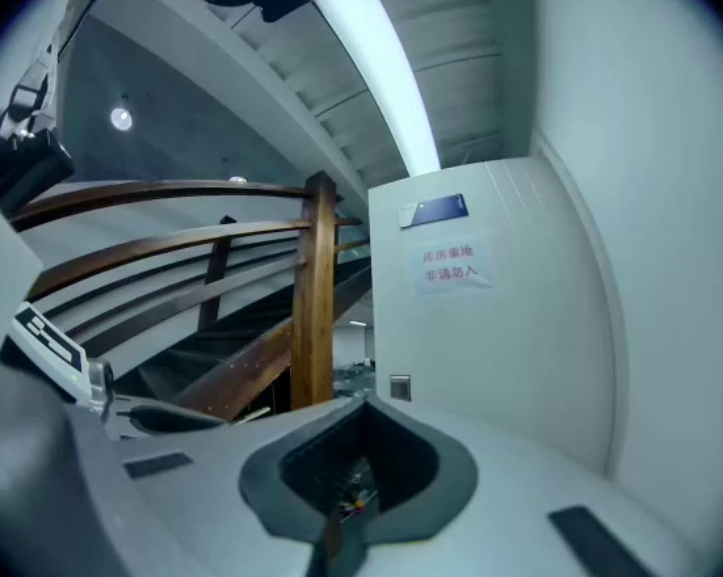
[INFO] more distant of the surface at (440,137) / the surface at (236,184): surface at (440,137)
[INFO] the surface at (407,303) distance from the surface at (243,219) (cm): 220.3
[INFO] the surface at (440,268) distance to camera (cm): 68.1
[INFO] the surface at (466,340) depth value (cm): 58.5
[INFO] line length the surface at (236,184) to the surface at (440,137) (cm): 127.6
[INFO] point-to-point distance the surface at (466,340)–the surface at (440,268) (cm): 26.6
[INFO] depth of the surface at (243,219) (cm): 204.4
